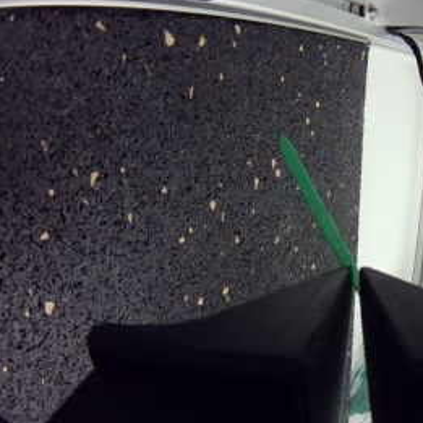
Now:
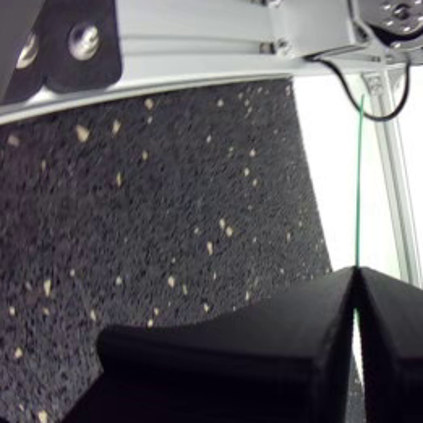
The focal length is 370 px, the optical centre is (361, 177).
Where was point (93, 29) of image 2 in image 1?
out of view
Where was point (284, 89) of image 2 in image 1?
[360, 53]
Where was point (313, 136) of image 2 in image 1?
[373, 106]
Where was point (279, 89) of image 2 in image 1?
[356, 52]
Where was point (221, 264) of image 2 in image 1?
[262, 202]
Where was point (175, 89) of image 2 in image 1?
[265, 23]
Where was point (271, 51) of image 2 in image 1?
[360, 12]
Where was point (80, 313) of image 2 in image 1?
[118, 212]
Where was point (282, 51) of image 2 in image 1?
[370, 15]
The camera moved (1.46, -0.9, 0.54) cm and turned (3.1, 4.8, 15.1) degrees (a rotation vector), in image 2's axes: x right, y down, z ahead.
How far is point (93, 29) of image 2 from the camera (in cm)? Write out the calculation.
Match in image 1: out of view, so can't triangulate
Depth ≈ 10.5 cm
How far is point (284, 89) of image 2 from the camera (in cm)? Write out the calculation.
Match in image 1: (360, 53)
Lens distortion: too large to triangulate
Depth ≈ 32.5 cm
